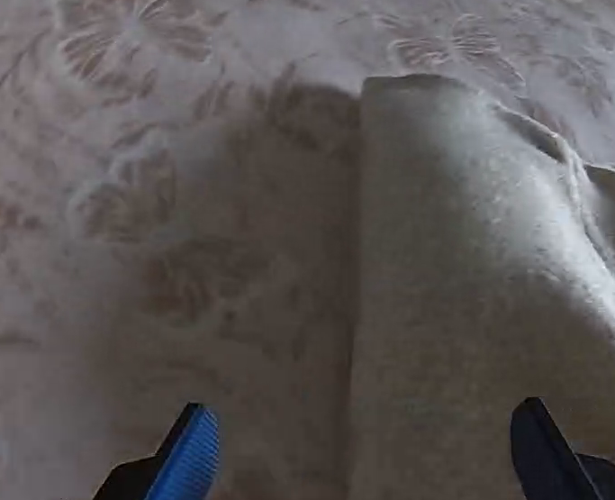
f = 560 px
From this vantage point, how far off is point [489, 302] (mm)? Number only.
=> 214
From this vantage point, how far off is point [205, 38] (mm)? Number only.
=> 373
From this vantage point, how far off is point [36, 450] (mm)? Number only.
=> 194
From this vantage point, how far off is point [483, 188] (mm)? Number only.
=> 250
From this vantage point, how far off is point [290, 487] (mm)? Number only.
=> 219
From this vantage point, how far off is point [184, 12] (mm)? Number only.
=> 387
